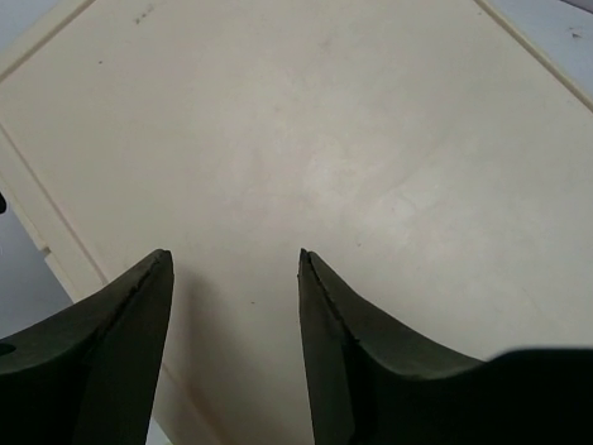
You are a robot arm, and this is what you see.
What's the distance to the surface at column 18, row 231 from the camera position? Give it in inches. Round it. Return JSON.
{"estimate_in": 17}
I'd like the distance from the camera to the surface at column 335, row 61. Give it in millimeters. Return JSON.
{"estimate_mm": 170}
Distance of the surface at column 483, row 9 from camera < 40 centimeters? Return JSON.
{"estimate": true}
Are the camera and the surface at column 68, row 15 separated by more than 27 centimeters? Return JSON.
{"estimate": false}
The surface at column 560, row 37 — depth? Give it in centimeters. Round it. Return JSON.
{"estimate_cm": 40}
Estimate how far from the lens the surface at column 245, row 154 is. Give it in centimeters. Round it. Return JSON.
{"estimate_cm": 17}
